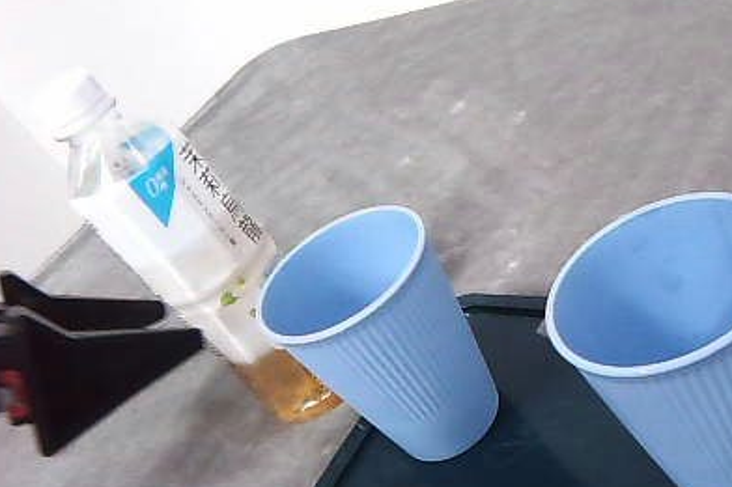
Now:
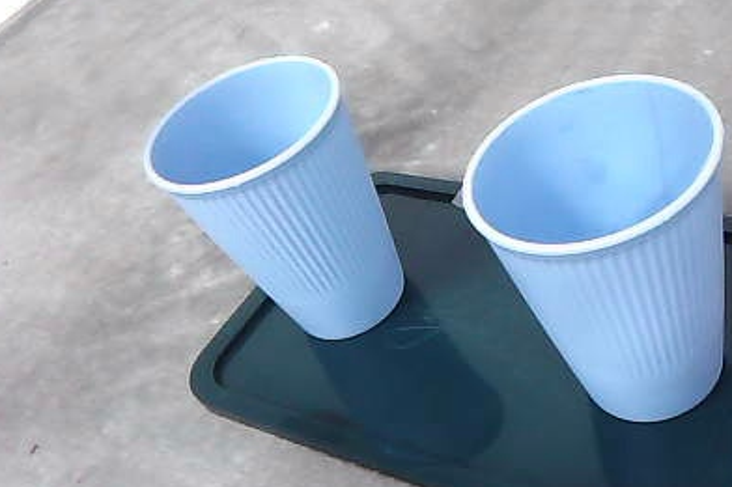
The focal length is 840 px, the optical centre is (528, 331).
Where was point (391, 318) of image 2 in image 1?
[489, 435]
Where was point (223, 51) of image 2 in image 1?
[316, 194]
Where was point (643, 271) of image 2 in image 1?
[727, 383]
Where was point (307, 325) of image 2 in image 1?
[411, 449]
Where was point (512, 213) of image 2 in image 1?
[595, 337]
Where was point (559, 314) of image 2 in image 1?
[650, 429]
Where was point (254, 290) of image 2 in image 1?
[360, 420]
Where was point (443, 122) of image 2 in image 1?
[523, 239]
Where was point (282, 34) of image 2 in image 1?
[369, 172]
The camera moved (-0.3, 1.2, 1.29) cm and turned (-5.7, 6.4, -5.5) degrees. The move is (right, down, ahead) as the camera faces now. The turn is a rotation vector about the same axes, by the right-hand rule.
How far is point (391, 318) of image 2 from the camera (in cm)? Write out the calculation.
Match in image 1: (489, 435)
Lens distortion: small
With the camera's turn undone = (489, 435) rotated by (5.7, -6.4, 5.5) degrees = (389, 343)
Shift in y = 343 - 318 = 25 px
Pixels from centre = 343 - 331 = 12 px
Depth = (focal length × move down - pixels from centre × move ahead) / shift = (840 × 1.2 - 12 × 1.29) / 25 = (1008 - 15.48) / 25 = 992.52 / 25 = 39.7 cm
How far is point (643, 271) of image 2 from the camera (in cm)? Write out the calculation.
Match in image 1: (727, 383)
Lens distortion: small
With the camera's turn undone = (727, 383) rotated by (5.7, -6.4, 5.5) degrees = (628, 313)
Shift in y = 313 - 271 = 42 px
Pixels from centre = 313 - 331 = -18 px
Depth = (focal length × move down - pixels from centre × move ahead) / shift = (840 × 1.2 - (-18) × 1.29) / 42 = (1008 - (-23.22)) / 42 = 1031.22 / 42 = 24.6 cm
